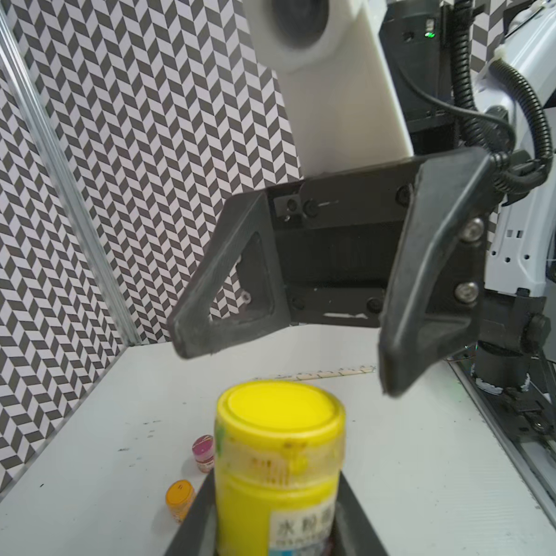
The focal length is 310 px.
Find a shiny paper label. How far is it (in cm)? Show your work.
Pixel: (304, 527)
Edges: (269, 524), (332, 524)
Span in the image = 332 - 269 = 63 px
Real span ≈ 1.4 cm
Distance = focal length · real span / span in the image = 310 · 1.4 / 63 = 6.9 cm
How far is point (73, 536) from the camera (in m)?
0.397
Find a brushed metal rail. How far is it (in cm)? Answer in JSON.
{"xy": [55, 158], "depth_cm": 64.9}
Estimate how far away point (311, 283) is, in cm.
16.3
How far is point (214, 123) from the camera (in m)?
0.621
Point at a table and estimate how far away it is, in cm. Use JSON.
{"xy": [412, 457], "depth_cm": 38.8}
